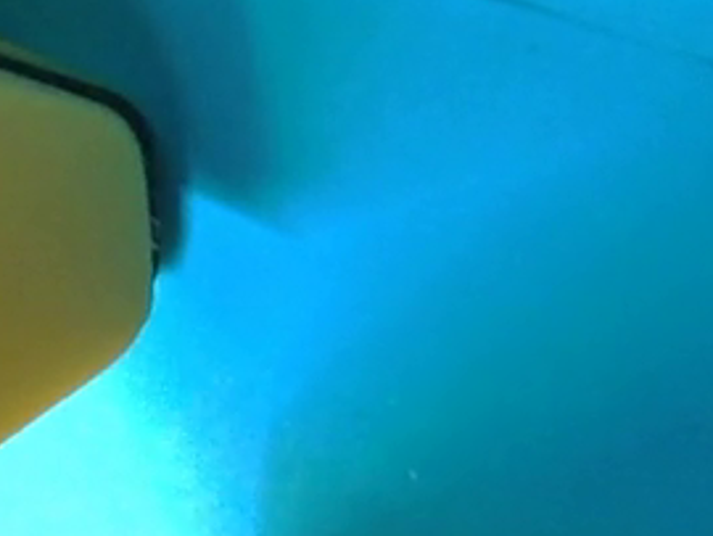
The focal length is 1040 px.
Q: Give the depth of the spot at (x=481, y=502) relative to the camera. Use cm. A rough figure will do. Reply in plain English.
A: Relative to the camera, the spot at (x=481, y=502) sits at a depth of 7 cm.
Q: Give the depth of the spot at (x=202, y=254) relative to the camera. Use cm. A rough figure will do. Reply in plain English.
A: Relative to the camera, the spot at (x=202, y=254) sits at a depth of 8 cm.
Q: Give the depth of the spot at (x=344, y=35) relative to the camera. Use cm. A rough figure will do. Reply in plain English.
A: Relative to the camera, the spot at (x=344, y=35) sits at a depth of 7 cm.
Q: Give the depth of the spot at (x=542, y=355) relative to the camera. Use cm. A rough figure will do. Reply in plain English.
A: Relative to the camera, the spot at (x=542, y=355) sits at a depth of 6 cm.
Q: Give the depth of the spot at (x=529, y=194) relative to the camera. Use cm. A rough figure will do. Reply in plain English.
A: Relative to the camera, the spot at (x=529, y=194) sits at a depth of 6 cm.
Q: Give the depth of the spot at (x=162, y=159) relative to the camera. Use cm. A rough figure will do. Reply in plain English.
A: Relative to the camera, the spot at (x=162, y=159) sits at a depth of 8 cm.
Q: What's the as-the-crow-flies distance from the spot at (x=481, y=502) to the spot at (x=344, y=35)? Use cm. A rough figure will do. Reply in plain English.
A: Measured in 3D, the distance from the spot at (x=481, y=502) to the spot at (x=344, y=35) is 3 cm.
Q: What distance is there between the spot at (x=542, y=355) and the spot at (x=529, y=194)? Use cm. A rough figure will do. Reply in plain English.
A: A string stretched from the spot at (x=542, y=355) to the spot at (x=529, y=194) would measure 1 cm.
